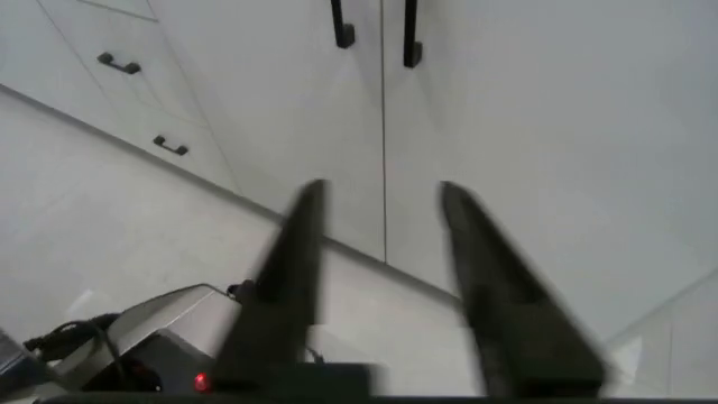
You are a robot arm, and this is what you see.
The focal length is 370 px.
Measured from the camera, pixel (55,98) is 1.16 m away.
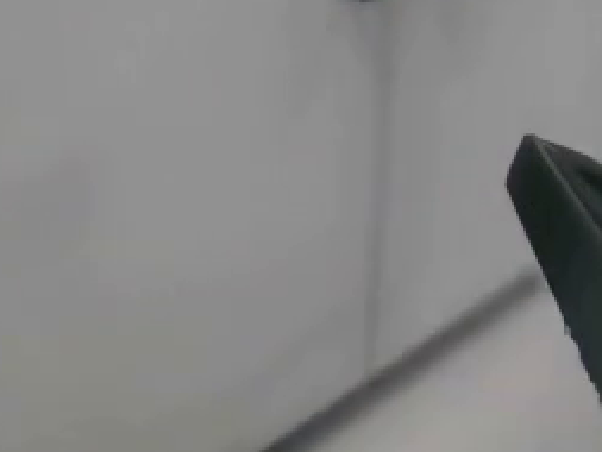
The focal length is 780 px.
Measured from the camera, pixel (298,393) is 0.83 m away.
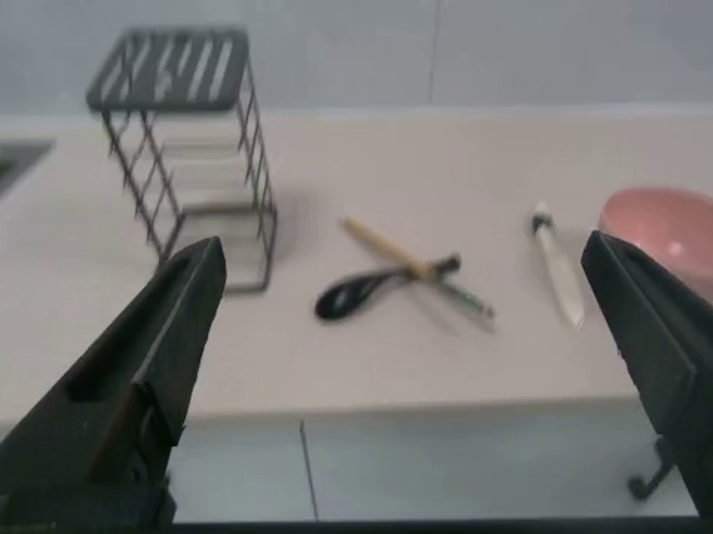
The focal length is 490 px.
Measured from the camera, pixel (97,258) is 0.54 m away.
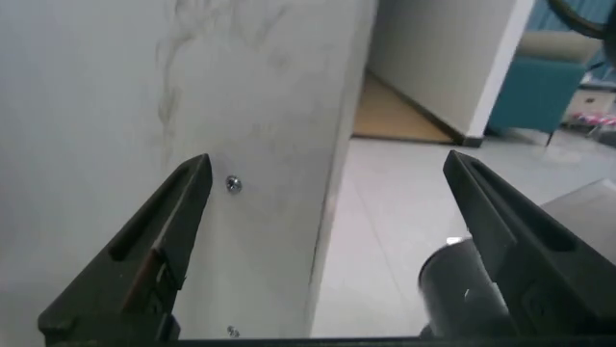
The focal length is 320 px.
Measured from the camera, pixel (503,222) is 0.09 m away.
